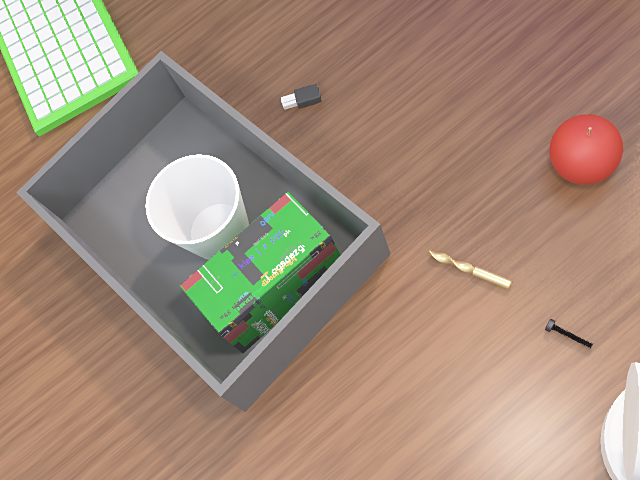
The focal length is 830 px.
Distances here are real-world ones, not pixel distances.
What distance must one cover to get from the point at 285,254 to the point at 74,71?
371mm

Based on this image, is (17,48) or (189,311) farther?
(17,48)

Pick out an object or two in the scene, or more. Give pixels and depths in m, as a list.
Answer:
- cup (196,204): 0.829 m

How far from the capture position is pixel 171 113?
89.6 cm

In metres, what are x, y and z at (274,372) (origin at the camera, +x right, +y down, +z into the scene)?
(-0.041, 0.120, 0.755)

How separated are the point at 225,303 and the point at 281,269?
0.057 m

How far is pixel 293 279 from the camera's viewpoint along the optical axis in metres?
0.738

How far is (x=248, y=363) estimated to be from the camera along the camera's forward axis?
2.296 ft

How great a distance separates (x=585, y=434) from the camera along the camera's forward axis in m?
0.698

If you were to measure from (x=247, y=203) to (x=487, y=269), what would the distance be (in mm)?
247

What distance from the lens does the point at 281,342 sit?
2.366 ft

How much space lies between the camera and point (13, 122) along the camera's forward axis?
3.076 feet

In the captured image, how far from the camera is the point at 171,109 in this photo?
89.6cm

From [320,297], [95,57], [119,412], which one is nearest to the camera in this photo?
[320,297]

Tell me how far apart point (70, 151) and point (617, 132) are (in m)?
0.517

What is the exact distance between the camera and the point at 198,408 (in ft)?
2.535

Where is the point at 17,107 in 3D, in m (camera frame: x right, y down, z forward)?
(-0.343, -0.150, 0.944)

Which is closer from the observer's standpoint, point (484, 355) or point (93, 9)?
point (484, 355)
